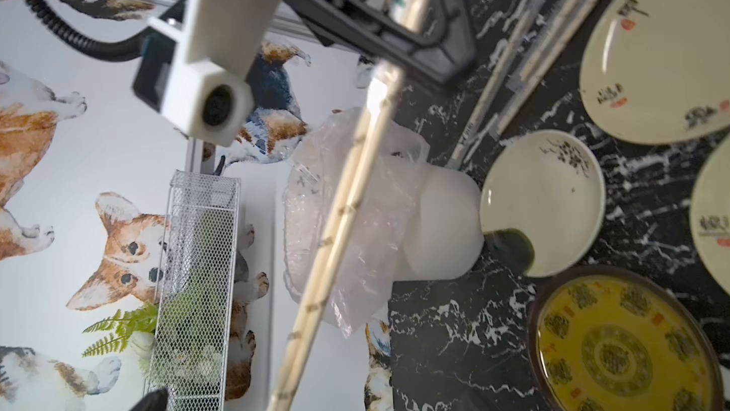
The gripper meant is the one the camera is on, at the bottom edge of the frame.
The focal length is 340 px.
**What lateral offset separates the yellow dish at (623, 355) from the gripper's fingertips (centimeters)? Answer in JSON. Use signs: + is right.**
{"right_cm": 26.8}

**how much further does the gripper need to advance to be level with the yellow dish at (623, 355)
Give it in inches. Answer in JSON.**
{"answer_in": 5.9}

